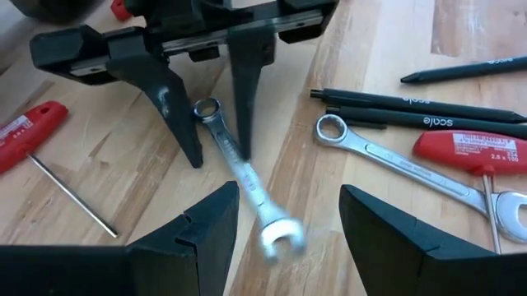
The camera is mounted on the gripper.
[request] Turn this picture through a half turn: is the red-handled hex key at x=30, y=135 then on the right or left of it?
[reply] right
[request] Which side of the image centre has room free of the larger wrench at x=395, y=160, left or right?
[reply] left
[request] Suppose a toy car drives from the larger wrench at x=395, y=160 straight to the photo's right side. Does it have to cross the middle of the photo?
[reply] no
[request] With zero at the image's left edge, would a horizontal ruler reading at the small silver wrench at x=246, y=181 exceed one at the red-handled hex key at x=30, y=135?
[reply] yes
